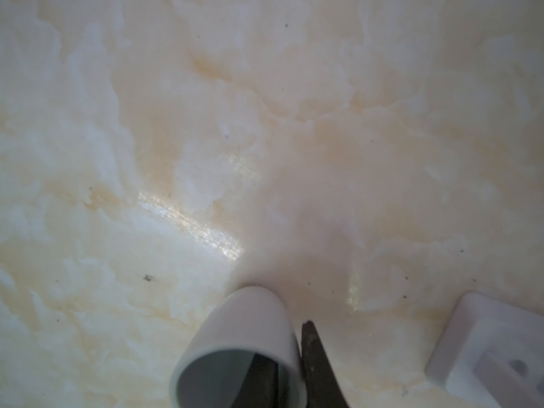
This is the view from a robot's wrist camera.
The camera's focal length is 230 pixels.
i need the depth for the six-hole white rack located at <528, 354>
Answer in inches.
3.4in

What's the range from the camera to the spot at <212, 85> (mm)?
97mm

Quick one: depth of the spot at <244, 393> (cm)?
6.1cm

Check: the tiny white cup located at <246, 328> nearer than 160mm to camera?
yes

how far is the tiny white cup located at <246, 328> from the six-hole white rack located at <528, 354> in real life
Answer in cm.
11.7cm

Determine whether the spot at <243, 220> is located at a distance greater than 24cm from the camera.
no

